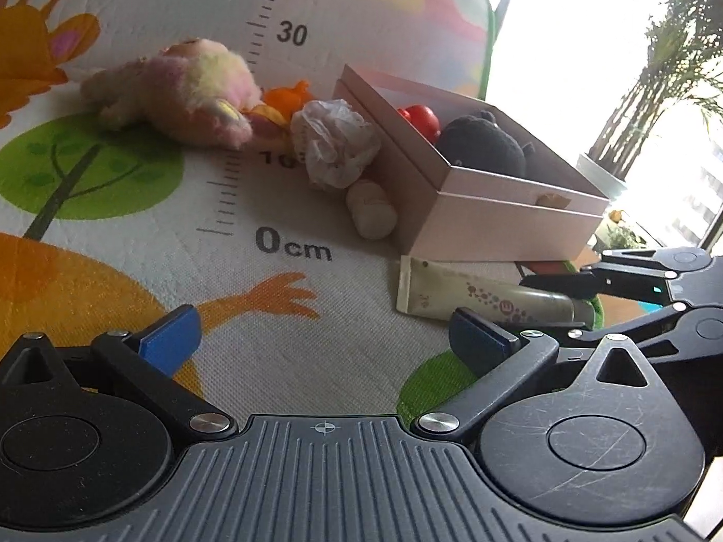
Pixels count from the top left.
Were the photo printed and hung upside down on a wall, which of the small white bottle at (x=372, y=211) or the pale pink frilly toy at (x=193, y=92) would be seen nearer the floor?
the pale pink frilly toy
Is it a mistake to try to cover the small white bottle at (x=372, y=211) with a cloth cut exactly to the outline of the pale pink frilly toy at (x=193, y=92)?
no
If the column index for the small white bottle at (x=372, y=211) were accidentally copied from the pale pink frilly toy at (x=193, y=92), would it be too large or too small, with columns numbered left to right?
too small
If the wrist camera rolled 180 degrees about its lens axis, on which side of the small white bottle at (x=372, y=211) would the pale pink frilly toy at (x=193, y=92) appear, left or right?
right
Which of the pale pink frilly toy at (x=193, y=92) or the small white bottle at (x=372, y=211) survives longer if the picture is cropped downward from its top?
the small white bottle
